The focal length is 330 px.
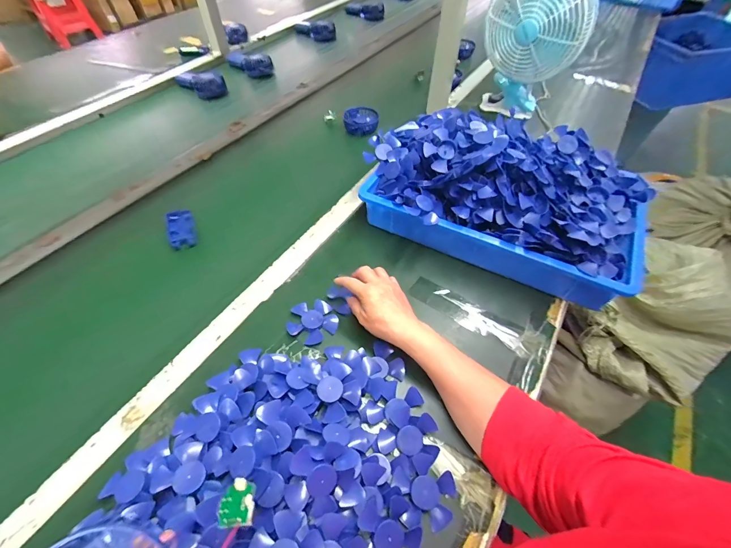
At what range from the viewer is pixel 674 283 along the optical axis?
62.4cm

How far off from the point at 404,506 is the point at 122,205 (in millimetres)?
720

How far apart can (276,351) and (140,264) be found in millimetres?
296

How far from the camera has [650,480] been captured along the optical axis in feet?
0.831

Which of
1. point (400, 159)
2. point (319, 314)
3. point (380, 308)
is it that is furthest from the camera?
point (400, 159)

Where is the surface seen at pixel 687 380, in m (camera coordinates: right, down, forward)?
(0.586, 0.193, 0.605)

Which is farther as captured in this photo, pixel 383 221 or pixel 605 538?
pixel 383 221

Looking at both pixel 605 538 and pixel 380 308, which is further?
pixel 380 308

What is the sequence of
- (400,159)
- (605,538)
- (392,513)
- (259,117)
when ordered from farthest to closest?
(259,117)
(400,159)
(392,513)
(605,538)

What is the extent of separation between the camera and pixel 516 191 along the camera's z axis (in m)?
0.498

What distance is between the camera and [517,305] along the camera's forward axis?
517mm

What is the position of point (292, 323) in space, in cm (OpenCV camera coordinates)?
(-10.6, 7.2, 48.4)

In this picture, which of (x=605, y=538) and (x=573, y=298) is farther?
(x=573, y=298)

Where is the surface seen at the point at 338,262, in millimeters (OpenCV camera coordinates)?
(-45, -18, 559)

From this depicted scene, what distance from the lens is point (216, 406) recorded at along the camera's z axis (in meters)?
0.390

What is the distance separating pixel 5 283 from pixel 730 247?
1.590 metres

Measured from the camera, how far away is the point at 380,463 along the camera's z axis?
37.8 centimetres

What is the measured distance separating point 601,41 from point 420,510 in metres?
1.346

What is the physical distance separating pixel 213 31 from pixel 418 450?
1.248m

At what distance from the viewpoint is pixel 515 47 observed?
688 millimetres

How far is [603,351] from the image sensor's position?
63.8 cm

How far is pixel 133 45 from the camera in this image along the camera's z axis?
1.120m

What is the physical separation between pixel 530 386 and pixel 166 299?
57.3 centimetres
